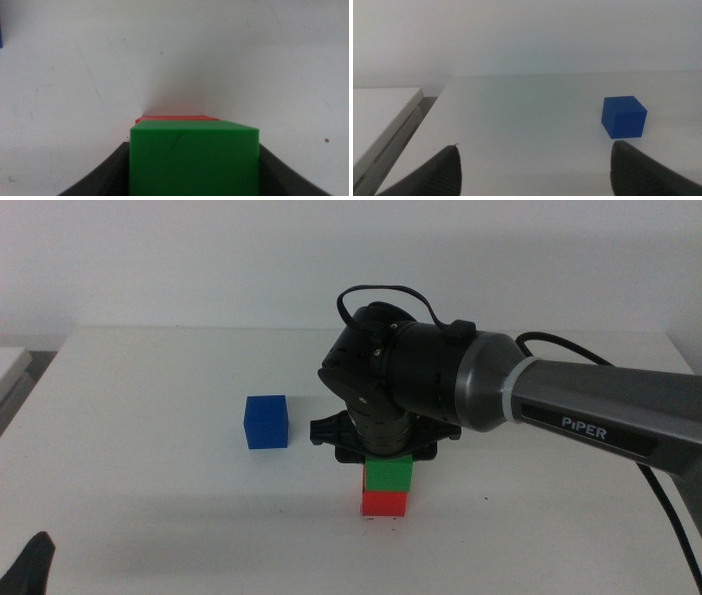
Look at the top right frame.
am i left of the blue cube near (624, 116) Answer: yes
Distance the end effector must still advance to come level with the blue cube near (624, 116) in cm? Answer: 24.5 cm
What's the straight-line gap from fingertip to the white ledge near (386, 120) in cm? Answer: 44.1 cm
